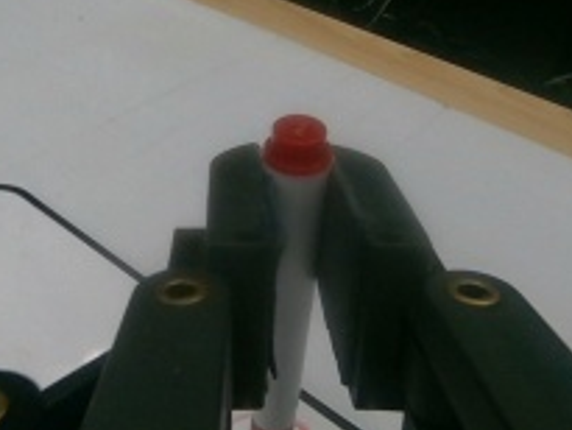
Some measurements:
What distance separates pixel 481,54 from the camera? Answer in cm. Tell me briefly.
In this image, the depth of pixel 481,54 is roughly 177.2 cm.
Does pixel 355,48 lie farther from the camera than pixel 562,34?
no
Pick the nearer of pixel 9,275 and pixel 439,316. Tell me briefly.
Measured from the camera, the closer of pixel 9,275 and pixel 439,316 is pixel 439,316.
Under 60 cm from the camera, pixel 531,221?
yes
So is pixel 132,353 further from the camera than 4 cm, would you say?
yes
